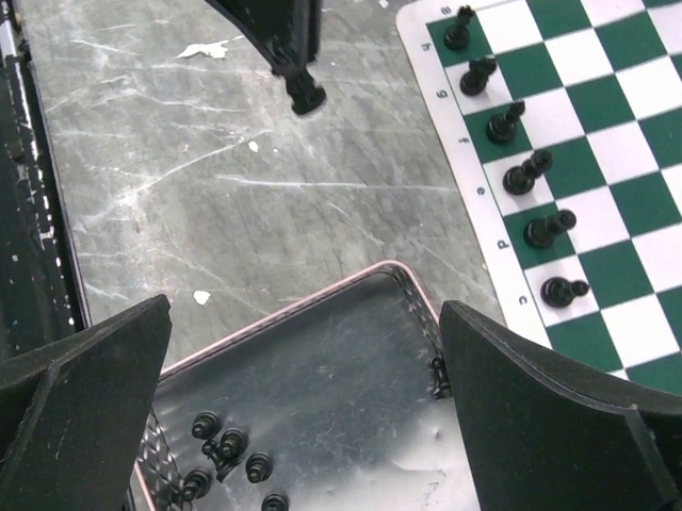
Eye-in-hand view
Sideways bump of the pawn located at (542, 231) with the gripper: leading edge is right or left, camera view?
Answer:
right
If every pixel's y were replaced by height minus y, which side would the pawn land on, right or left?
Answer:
right
